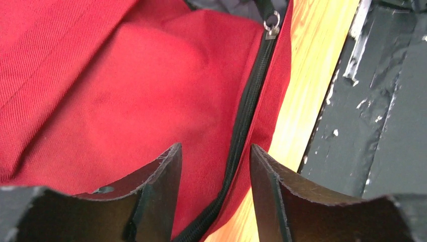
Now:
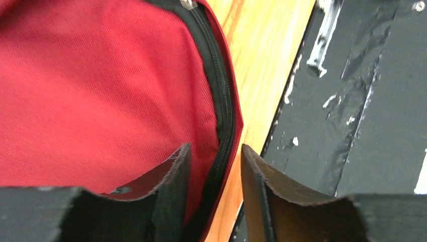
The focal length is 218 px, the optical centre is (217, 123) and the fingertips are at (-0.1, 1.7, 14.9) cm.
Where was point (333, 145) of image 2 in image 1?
[365, 137]
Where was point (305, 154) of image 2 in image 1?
[343, 142]
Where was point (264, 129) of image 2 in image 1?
[311, 122]
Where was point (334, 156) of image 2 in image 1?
[367, 145]
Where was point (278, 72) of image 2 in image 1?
[321, 81]
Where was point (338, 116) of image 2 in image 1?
[368, 115]
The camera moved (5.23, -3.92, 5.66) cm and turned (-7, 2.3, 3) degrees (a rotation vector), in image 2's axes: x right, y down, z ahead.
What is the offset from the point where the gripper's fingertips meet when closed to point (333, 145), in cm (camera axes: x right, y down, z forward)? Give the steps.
Match in image 1: (365, 137)
Lens distortion: small
Without the rotation = (365, 137) rotated by (7, -2.3, -3) degrees = (353, 103)
Shift in y = 103 - 145 = -42 px
Pixels from centre = 103 - 123 = -20 px
Depth = (focal length · move down - pixels from centre · move ahead) / shift = (218 · (-3.92) - (-20) · 5.66) / (-42) = (-854.56 - (-113.2)) / (-42) = -741.36 / (-42) = 17.7 cm
Right of the camera = (x - centre x) · depth / focal length = (333 - 217) · 17.7 / 218 = 9.4 cm
Down from the camera = (y - centre y) · depth / focal length = (145 - 123) · 17.7 / 218 = 1.8 cm
Offset = (right, down, depth) - fingertips = (9.4, 1.8, 17.7) - (-0.1, 1.7, 14.9) = (9.5, 0.1, 2.8) cm
Would the fingertips close on that exact spot? no
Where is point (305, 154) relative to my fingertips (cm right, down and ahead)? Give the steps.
Match in image 1: (343, 142)
Lens distortion: small
Without the rotation = (343, 142) rotated by (7, -2.3, -3) degrees = (332, 109)
Shift in y = 109 - 154 = -45 px
Pixels from centre = 109 - 123 = -14 px
Depth = (focal length · move down - pixels from centre · move ahead) / shift = (218 · (-3.92) - (-14) · 5.66) / (-45) = (-854.56 - (-79.24)) / (-45) = -775.32 / (-45) = 17.2 cm
Right of the camera = (x - centre x) · depth / focal length = (305 - 217) · 17.2 / 218 = 6.9 cm
Down from the camera = (y - centre y) · depth / focal length = (154 - 123) · 17.2 / 218 = 2.4 cm
Offset = (right, down, depth) - fingertips = (6.9, 2.4, 17.2) - (-0.1, 1.7, 14.9) = (7.0, 0.7, 2.3) cm
Would the fingertips close on that exact spot? no
